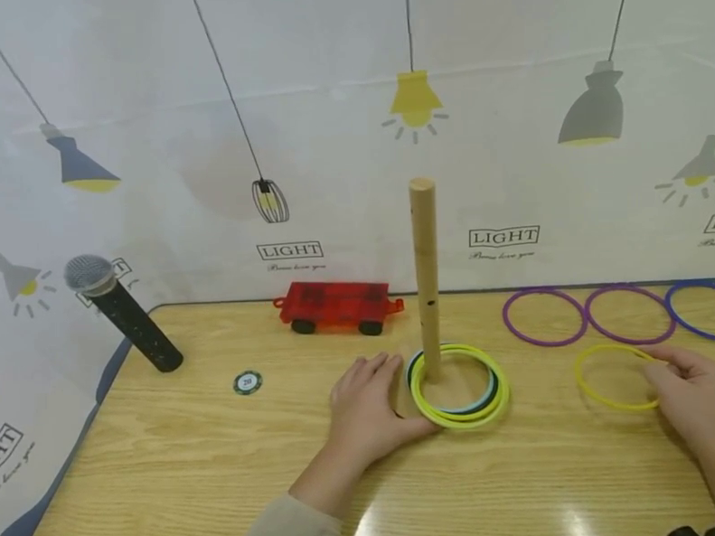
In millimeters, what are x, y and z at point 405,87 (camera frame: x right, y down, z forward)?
(48, -202, 468)

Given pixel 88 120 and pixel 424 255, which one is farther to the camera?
pixel 88 120

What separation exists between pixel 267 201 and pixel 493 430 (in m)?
0.413

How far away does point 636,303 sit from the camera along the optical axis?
2.023ft

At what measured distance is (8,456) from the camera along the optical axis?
0.472m

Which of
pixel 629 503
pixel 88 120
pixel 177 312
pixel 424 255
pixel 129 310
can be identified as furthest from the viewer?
pixel 177 312

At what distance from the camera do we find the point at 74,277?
500 millimetres

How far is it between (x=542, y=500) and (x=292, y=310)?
40.1 cm

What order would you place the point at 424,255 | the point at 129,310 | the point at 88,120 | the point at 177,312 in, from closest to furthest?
the point at 424,255 → the point at 88,120 → the point at 129,310 → the point at 177,312

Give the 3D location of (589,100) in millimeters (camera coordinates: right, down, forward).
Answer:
(238, -190, 470)

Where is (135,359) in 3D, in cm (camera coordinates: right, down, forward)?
(-32.5, 15.0, 66.5)

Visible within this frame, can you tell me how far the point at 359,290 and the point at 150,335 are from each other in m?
0.291

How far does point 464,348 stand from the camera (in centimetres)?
57.1

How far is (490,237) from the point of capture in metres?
0.604

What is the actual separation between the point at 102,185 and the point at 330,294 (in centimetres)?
33.0

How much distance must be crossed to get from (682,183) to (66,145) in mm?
709

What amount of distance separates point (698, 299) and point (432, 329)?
15.91 inches

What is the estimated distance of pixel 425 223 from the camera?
1.177ft

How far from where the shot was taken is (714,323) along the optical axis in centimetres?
57.5

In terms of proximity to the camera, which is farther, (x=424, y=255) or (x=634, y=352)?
(x=634, y=352)

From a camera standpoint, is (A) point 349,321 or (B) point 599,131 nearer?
(B) point 599,131

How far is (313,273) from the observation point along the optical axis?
0.670m

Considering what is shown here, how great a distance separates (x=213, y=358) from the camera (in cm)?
65.6
